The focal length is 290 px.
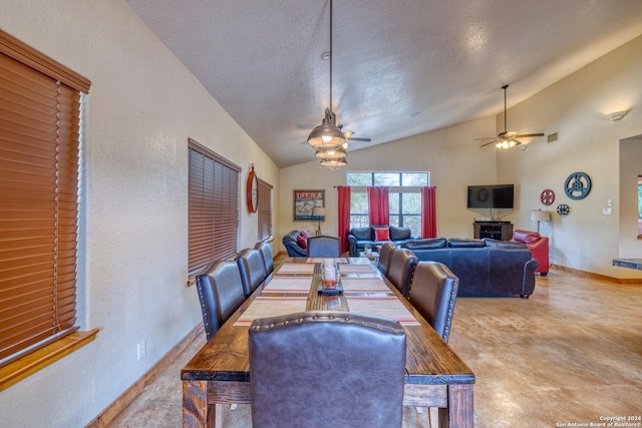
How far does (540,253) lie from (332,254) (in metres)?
4.29

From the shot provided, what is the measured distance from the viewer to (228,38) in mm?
2209

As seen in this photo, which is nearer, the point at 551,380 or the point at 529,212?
the point at 551,380

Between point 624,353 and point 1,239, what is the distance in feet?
14.2

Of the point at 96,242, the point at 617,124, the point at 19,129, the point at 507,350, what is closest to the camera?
the point at 19,129

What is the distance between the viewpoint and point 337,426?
30.6 inches

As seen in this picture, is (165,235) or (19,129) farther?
(165,235)

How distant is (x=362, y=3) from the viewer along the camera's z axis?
2.25 meters

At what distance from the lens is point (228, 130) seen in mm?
3666

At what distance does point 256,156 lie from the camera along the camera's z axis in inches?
206

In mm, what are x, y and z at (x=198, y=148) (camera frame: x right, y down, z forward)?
(-1216, -645, 2830)

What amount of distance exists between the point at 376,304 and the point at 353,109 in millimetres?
3825

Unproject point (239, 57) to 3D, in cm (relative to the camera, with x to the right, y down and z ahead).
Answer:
(-71, -136, 249)

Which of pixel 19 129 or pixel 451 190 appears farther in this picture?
pixel 451 190

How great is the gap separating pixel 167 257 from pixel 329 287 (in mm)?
1387

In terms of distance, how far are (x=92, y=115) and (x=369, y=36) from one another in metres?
2.38

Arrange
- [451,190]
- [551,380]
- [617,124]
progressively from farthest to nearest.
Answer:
[451,190]
[617,124]
[551,380]

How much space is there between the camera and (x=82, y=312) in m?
1.54

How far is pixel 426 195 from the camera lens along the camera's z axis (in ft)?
26.4

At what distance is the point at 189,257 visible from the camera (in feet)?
8.86

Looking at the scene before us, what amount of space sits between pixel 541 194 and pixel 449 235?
7.68 ft

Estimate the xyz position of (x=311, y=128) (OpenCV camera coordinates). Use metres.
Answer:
(-0.17, -1.48, 4.96)

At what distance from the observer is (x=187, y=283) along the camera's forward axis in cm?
264
